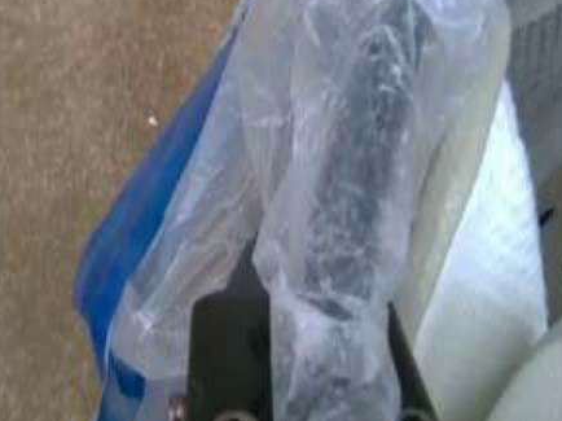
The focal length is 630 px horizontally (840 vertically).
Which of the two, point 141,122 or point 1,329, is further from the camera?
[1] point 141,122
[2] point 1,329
1

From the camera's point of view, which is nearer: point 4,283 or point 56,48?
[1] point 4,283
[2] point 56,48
1

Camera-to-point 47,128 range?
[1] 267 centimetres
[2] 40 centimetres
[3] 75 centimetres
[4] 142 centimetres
2

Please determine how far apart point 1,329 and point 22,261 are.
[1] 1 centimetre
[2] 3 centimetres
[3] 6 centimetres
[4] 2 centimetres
2

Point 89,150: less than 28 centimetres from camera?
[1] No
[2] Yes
1

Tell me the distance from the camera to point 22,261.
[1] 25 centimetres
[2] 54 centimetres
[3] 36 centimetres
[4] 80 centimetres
3

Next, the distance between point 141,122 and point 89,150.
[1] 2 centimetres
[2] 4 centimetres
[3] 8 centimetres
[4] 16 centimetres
2

